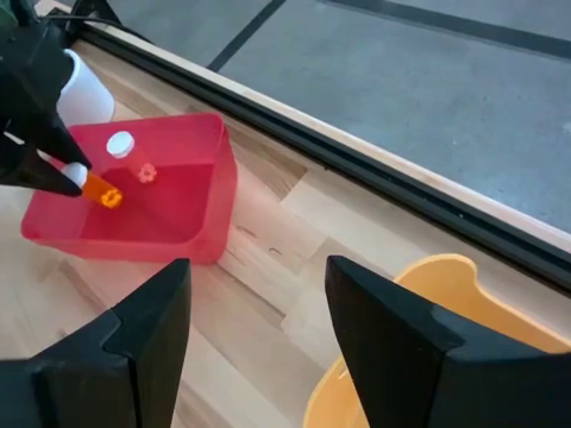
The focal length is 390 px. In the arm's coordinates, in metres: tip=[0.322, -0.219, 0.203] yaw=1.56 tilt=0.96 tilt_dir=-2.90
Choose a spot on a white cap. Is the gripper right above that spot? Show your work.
White cap: at (121, 140)
Spot straight below the gripper: (329, 363)
Error right in the image ~ -0.165 m
Error up in the image ~ 0.210 m
Image right, in the arm's axes = (cos(yaw), sin(yaw)) = (cos(1.56), sin(1.56)) = (0.011, 1.000)
Image up, in the arm's axes = (-sin(yaw), cos(yaw)) = (-1.000, 0.011)
Move = error right * image right + error up * image up = -0.165 * (0.011, 1.000) + 0.210 * (-1.000, 0.011) = (-0.212, -0.163) m
New position = tip + move = (0.322, -0.219) + (-0.212, -0.163) = (0.110, -0.382) m
Length of the move = sqrt((-0.212)**2 + (-0.163)**2) = 0.267 m
Lined up (within 0.02 m)? 0.267 >= 0.02, so no
